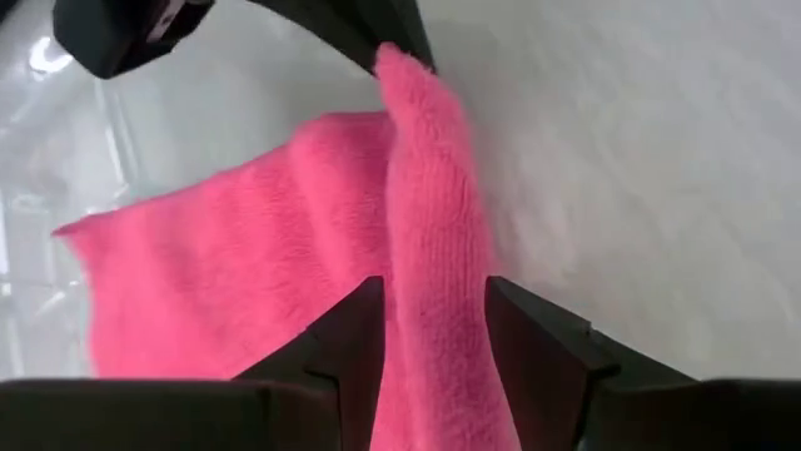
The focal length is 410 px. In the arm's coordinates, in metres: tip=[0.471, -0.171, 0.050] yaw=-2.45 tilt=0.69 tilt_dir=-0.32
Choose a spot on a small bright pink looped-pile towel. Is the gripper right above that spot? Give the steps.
Small bright pink looped-pile towel: at (227, 261)
Going straight down, the gripper lands at: (456, 302)
Gap right in the picture ≈ -0.111 m
Gap up in the picture ≈ 0.022 m
Picture right, in the arm's axes = (cos(yaw), sin(yaw)) = (cos(-2.45), sin(-2.45)) = (-0.770, -0.638)
Picture up, in the arm's axes = (-sin(yaw), cos(yaw)) = (0.638, -0.770)
Move = gap right × picture right + gap up × picture up = -0.111 × (-0.770, -0.638) + 0.022 × (0.638, -0.770) = (0.100, 0.054) m
New position = tip + move = (0.471, -0.171) + (0.100, 0.054) = (0.571, -0.117) m
Length of the move = √(0.100² + 0.054²) = 0.114 m
Lined up (within 0.02 m)? 0.114 ≥ 0.02, so no
